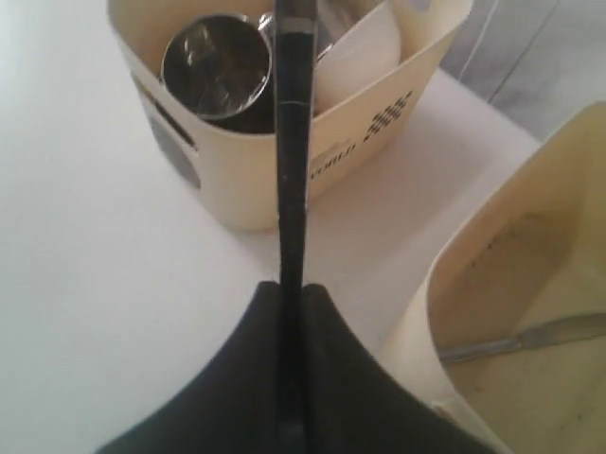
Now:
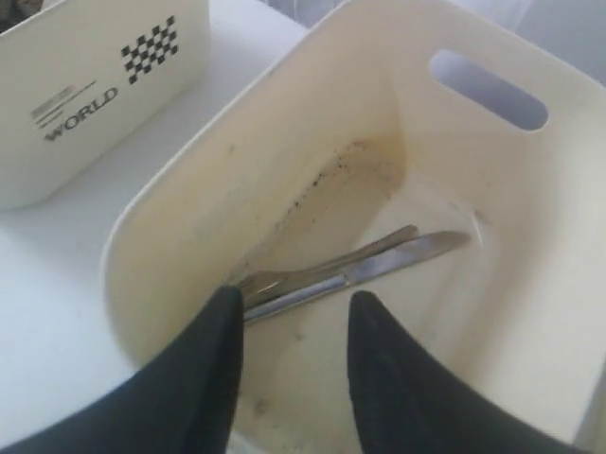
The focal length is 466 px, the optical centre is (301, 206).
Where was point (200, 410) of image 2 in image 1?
on the gripper
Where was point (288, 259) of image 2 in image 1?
[467, 312]
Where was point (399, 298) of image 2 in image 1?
[567, 368]
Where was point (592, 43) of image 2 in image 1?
out of view
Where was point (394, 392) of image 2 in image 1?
on the gripper
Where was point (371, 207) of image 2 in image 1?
[543, 279]
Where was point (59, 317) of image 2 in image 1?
hidden
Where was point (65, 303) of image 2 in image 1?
hidden
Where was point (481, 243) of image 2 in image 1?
out of view
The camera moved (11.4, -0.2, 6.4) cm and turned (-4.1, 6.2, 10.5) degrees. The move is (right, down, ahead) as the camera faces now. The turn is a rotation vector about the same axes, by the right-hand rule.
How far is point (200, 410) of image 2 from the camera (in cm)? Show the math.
Match in image 1: it moves with the camera, so can't triangulate
Depth by eye: about 7.0 cm
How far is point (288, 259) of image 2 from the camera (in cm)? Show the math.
Match in image 1: (467, 312)
Lens distortion: small
Corrected for the turn = (467, 312) rotated by (4.1, -6.2, -10.5) degrees = (423, 249)
Disparity in x = 423 - 288 = 135 px
Pixels from centre = 423 - 301 = 122 px
Depth = (focal length * move right - pixels from centre * move ahead) / disparity = (466 * 11.4 - 122 * 6.4) / 135 = (5312.4 - 780.8) / 135 = 4531.6 / 135 = 33.6 cm
